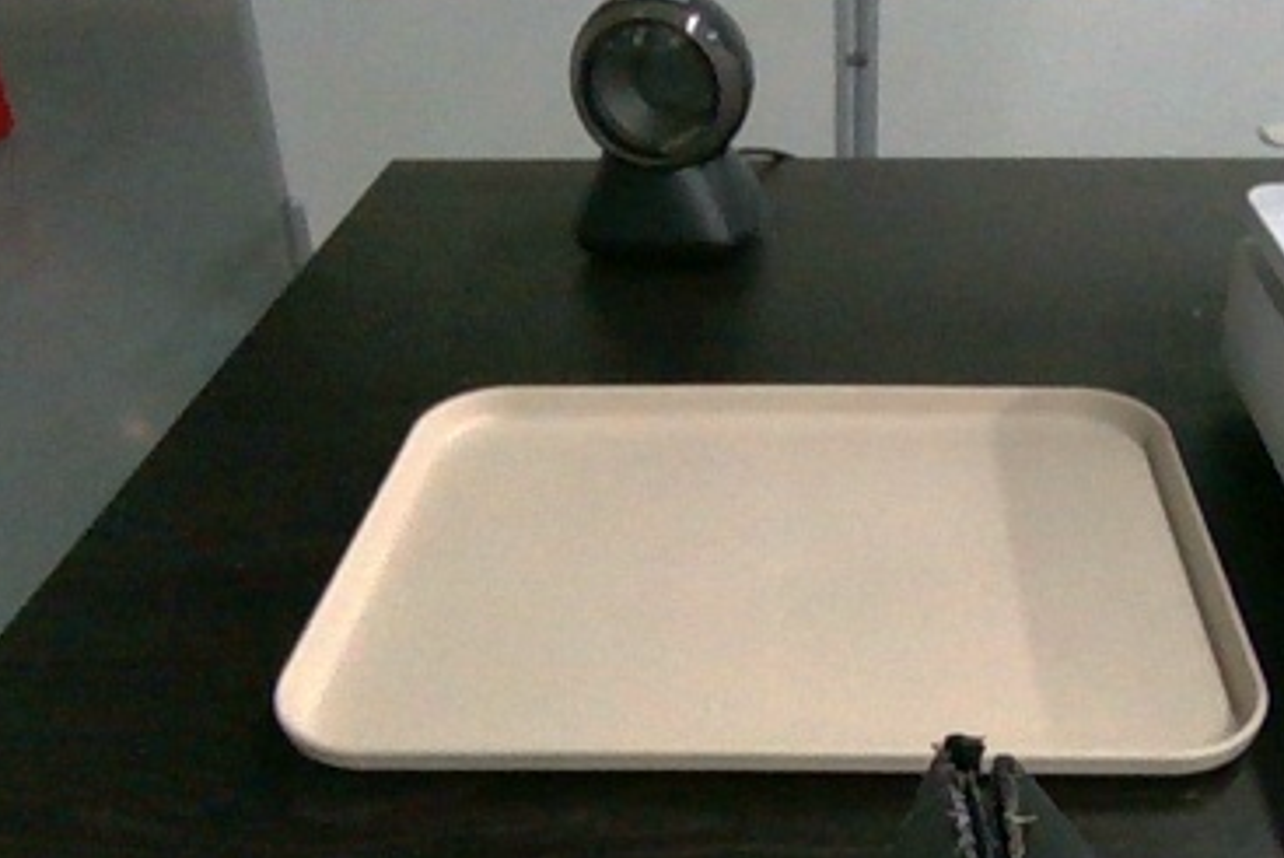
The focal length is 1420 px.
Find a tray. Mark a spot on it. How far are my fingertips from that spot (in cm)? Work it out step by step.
Where the fingertips would meet: pixel (964, 802), depth ≈ 10.0 cm
Tray: pixel (589, 576), depth ≈ 50.0 cm
Ahead = object depth - fingertip depth = 50.0 - 10.0 = 40.0 cm
Right of the fingertips ≈ -9.8 cm
Down from the fingertips ≈ 1.0 cm
Distance = sqrt(ahead^2 + right^2 + down^2) = sqrt(40.0^2 + (-9.8)^2 + 1.0^2) = 41.2 cm
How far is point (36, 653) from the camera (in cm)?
46.6
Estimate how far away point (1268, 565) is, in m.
0.500
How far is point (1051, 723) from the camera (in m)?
0.429
